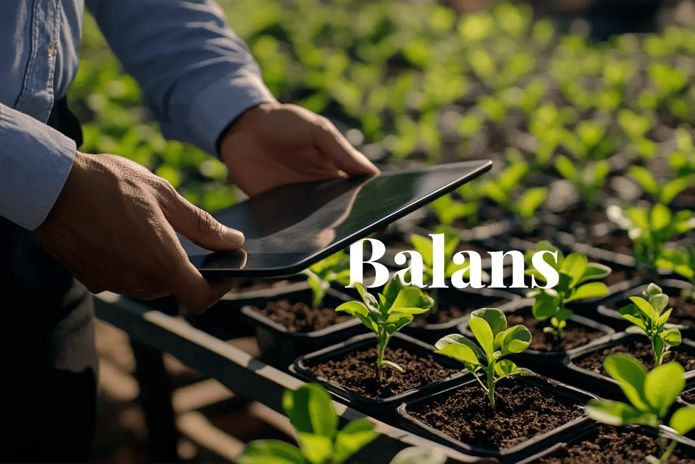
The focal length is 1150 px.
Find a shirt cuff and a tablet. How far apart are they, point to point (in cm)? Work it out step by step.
Shirt cuff: pixel (225, 105), depth ≈ 94.5 cm
Tablet: pixel (322, 218), depth ≈ 79.4 cm
Offset across the image ≈ 12.6 cm
Depth offset = 94.5 − 79.4 = 15.1 cm
Total distance = √(offset across the image² + depth offset²) = √(12.6² + 15.1²) = 19.7 cm
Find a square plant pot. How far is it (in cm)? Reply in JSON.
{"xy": [364, 373], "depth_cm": 81.0}
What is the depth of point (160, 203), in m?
0.73
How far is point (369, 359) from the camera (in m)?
0.83
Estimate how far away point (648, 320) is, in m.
0.76
